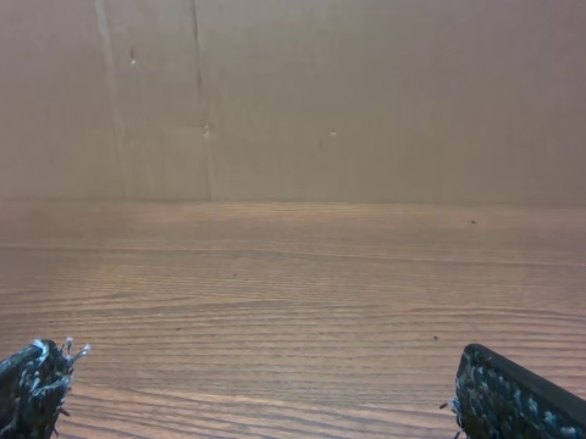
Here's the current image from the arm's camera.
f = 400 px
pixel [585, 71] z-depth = 54.8 centimeters
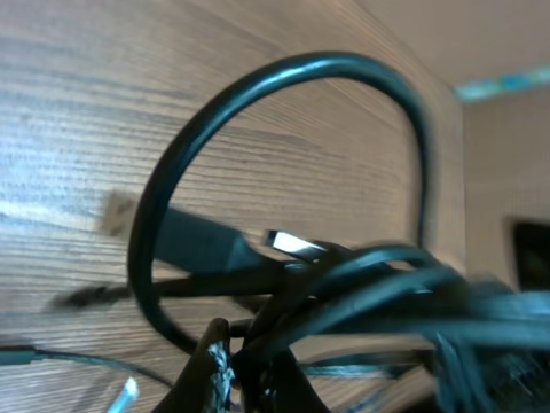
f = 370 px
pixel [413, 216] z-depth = 68.5 centimeters
